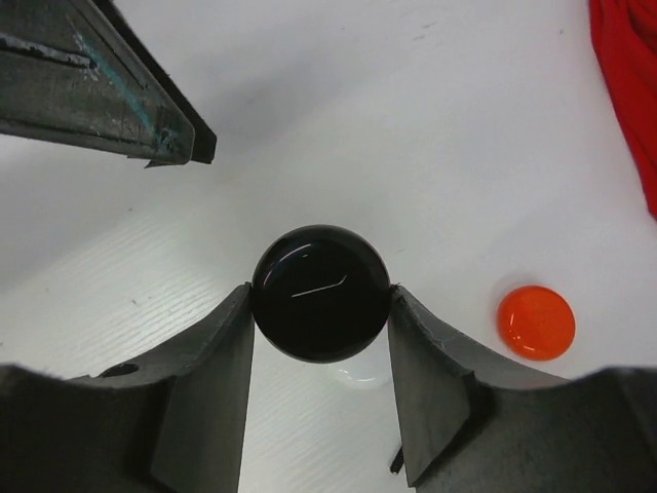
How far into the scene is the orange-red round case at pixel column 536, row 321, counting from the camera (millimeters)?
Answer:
254
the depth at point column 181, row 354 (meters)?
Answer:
0.083
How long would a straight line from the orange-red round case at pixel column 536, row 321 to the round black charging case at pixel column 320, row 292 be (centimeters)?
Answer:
18.6
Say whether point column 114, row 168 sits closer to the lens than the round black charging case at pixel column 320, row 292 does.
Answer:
no
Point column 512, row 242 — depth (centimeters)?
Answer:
28.8
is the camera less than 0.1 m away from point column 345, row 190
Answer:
no
